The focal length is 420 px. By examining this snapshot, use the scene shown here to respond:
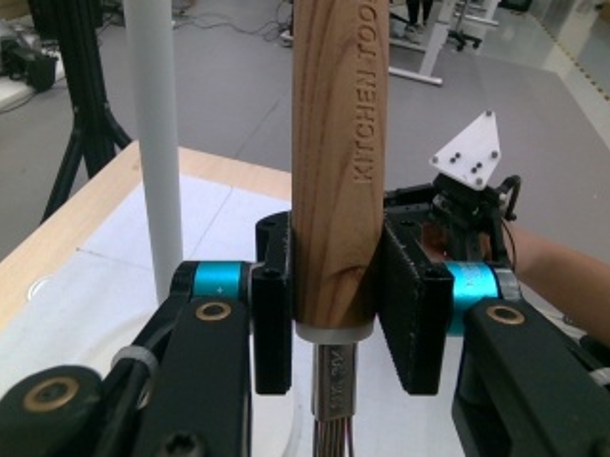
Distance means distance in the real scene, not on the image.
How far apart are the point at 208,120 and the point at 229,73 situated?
0.615 meters

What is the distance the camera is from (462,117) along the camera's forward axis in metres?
2.497

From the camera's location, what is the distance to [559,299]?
45.8 centimetres

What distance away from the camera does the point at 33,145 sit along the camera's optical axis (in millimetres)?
1651

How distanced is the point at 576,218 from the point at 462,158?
183.4 cm

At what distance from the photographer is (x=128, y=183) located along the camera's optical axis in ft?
2.047

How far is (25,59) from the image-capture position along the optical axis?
1.889m

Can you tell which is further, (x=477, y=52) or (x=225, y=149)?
(x=477, y=52)

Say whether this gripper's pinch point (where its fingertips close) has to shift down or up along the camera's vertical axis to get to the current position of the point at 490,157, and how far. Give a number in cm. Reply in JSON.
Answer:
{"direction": "up", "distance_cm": 6.8}

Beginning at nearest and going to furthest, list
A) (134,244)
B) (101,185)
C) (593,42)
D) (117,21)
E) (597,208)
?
(134,244) → (101,185) → (597,208) → (117,21) → (593,42)

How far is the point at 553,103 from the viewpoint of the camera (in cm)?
293.8

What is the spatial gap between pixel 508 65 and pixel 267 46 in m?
2.028

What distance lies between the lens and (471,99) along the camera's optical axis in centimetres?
273.4

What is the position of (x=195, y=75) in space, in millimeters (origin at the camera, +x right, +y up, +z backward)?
(-631, 881, -2357)

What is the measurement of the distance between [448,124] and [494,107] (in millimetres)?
546

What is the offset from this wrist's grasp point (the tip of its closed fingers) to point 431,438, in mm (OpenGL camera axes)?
(113, -192, -278)

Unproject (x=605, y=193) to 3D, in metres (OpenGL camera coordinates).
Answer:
(1.480, 0.174, -2.060)

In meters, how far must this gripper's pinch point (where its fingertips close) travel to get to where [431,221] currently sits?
0.321

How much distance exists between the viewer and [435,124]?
236.0 centimetres

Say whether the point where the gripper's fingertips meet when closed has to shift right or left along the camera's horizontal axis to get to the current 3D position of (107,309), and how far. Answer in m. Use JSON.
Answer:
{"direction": "left", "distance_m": 0.219}

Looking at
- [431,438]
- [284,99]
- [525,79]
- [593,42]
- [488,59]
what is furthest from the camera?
[593,42]

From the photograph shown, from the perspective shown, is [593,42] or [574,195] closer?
[574,195]

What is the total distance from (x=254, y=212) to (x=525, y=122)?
253.1 centimetres

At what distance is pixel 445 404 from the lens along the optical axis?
41.9cm

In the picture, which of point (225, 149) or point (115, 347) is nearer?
point (115, 347)

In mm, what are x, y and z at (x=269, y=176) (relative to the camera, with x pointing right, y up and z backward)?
(-59, 87, -691)

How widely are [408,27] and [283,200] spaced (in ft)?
10.546
